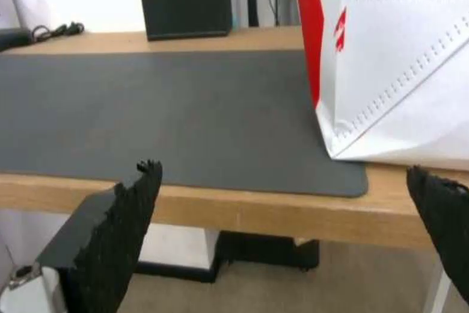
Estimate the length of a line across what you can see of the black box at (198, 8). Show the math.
True span ≈ 21.0 cm
Edge pixels: (144, 12), (231, 7)
Span in pixels = √((231 - 144)² + (12 - 7)²) = 87 px
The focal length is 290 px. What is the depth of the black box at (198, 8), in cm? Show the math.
Distance = focal length × true span / span in pixels = 290 × 21.0 / 87 = 70.0 cm
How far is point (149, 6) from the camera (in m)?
0.697
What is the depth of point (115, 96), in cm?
40.9
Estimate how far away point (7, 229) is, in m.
1.328
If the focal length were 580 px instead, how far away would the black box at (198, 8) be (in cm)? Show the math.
Distance = focal length × true span / span in pixels = 580 × 21.0 / 87 = 140.0 cm
